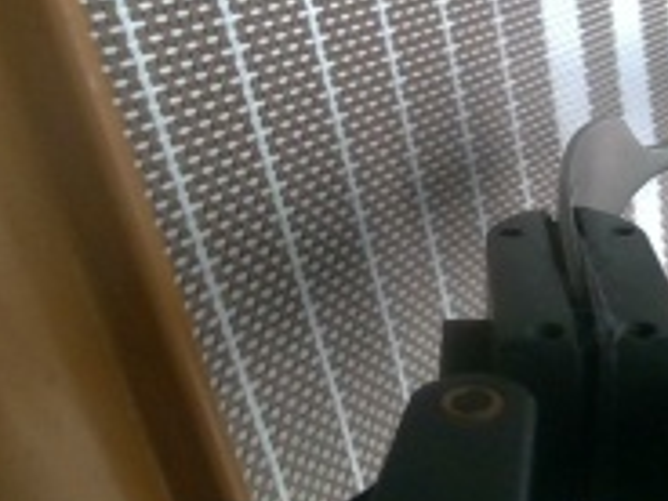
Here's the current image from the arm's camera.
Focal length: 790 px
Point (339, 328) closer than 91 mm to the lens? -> nope
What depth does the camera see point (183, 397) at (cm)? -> about 9.2 cm
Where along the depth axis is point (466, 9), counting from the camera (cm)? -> about 12.1 cm
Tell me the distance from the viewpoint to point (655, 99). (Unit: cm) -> about 16.0 cm
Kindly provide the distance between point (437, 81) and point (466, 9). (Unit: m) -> about 0.013 m
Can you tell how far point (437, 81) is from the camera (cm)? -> about 12.0 cm
